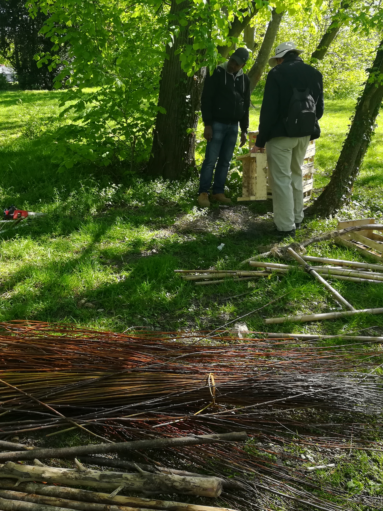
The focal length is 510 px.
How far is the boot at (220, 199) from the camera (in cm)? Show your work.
Edges: (213, 194), (231, 203)
True span: about 25.7 cm
Span in pixels = sqrt((231 - 213)^2 + (203 - 194)^2) = 20 px
Distance from the camera = focal length * true span / span in pixels = 510 * 25.7 / 20 = 655.4 cm
